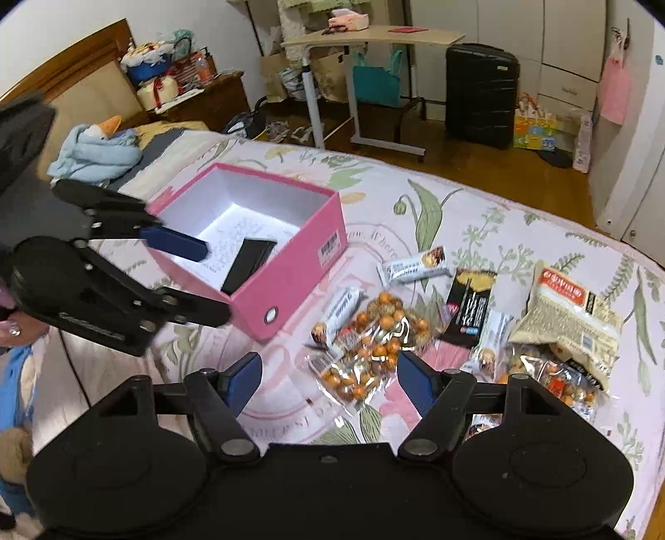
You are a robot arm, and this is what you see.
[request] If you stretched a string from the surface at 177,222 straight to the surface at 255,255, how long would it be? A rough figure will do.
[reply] I get 17 centimeters.
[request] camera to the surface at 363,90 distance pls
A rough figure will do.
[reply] It's roughly 131 centimeters from the lens.
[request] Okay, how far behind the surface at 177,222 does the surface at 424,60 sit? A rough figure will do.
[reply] About 74 centimeters further away.
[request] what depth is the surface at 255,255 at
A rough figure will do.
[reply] About 49 centimeters.
